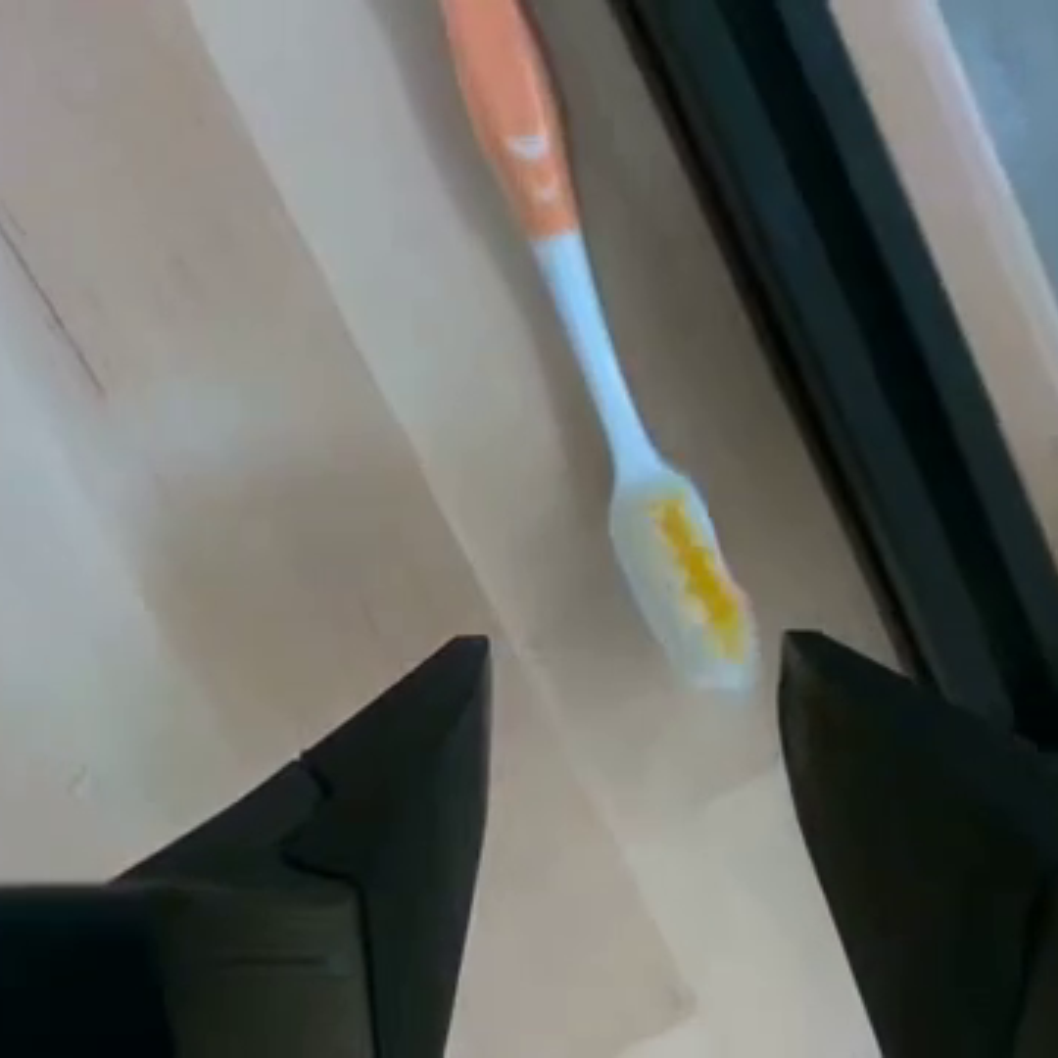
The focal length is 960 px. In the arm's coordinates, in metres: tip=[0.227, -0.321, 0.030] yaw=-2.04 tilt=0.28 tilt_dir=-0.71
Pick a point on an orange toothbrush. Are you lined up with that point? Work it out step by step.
Orange toothbrush: pixel (598, 351)
Spot straight below the gripper: (608, 611)
Gap right in the picture ≈ -0.002 m
Gap up in the picture ≈ 0.041 m
Picture right, in the arm's axes = (cos(yaw), sin(yaw)) = (cos(-2.04), sin(-2.04)) = (-0.452, -0.892)
Picture up, in the arm's axes = (-sin(yaw), cos(yaw)) = (0.892, -0.452)
Move = gap right × picture right + gap up × picture up = -0.002 × (-0.452, -0.892) + 0.041 × (0.892, -0.452) = (0.037, -0.017) m
Goal = tip + move = (0.227, -0.321) + (0.037, -0.017) = (0.264, -0.338) m
Distance to move = √(0.037² + (-0.017)²) = 0.041 m
Lined up (within 0.02 m)? 0.041 ≥ 0.02, so no
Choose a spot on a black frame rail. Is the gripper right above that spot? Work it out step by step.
Black frame rail: pixel (862, 383)
Spot straight below the gripper: (608, 611)
Gap right in the picture ≈ 0.035 m
Gap up in the picture ≈ 0.036 m
Picture right, in the arm's axes = (cos(yaw), sin(yaw)) = (cos(-2.04), sin(-2.04)) = (-0.452, -0.892)
Picture up, in the arm's axes = (-sin(yaw), cos(yaw)) = (0.892, -0.452)
Move = gap right × picture right + gap up × picture up = 0.035 × (-0.452, -0.892) + 0.036 × (0.892, -0.452) = (0.016, -0.047) m
Goal = tip + move = (0.227, -0.321) + (0.016, -0.047) = (0.243, -0.368) m
Distance to move = √(0.016² + (-0.047)²) = 0.050 m
Lined up (within 0.02 m)? 0.050 ≥ 0.02, so no
